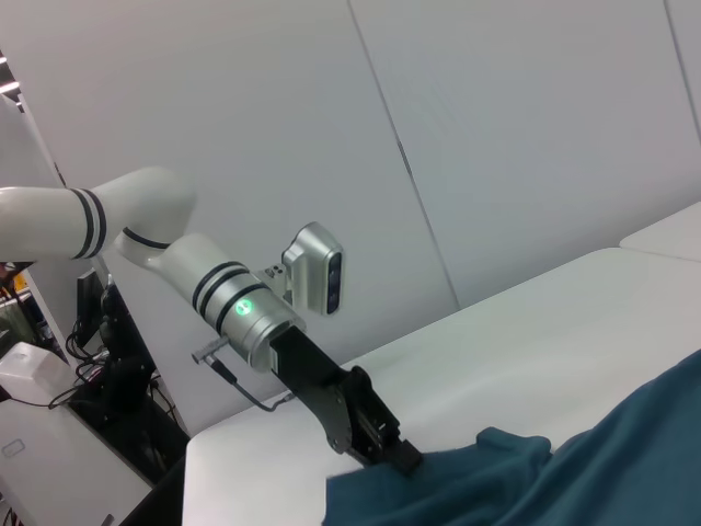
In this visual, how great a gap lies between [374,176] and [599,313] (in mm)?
337

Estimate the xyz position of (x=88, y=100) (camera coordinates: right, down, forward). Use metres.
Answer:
(-0.310, -0.191, 0.774)

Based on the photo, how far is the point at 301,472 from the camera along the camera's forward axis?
0.613 meters

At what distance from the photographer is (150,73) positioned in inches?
30.93

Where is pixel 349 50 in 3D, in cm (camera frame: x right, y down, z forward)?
(-0.9, -27.1, 84.0)

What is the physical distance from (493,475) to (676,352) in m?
0.206

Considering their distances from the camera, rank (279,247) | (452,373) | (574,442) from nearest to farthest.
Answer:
1. (574,442)
2. (452,373)
3. (279,247)

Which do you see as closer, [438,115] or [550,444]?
[550,444]

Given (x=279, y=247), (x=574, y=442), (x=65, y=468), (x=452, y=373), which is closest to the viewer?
(x=574, y=442)

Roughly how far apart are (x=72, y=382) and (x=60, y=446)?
165 mm

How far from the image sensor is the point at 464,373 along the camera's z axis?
0.674 metres

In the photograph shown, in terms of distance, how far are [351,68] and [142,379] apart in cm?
112.9

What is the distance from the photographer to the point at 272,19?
2.666ft

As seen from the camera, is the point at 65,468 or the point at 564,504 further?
the point at 65,468

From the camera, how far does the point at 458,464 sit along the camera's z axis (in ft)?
1.682

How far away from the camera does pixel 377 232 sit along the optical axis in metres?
0.882

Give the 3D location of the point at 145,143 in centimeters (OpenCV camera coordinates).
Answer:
(-25.3, -14.7, 79.6)

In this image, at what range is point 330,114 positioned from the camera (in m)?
0.847

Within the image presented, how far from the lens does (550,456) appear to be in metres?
0.482

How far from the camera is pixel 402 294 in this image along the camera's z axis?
2.952 feet

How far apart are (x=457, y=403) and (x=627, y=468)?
228 mm

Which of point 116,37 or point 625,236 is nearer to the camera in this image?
point 116,37

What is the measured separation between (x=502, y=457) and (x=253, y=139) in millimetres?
504
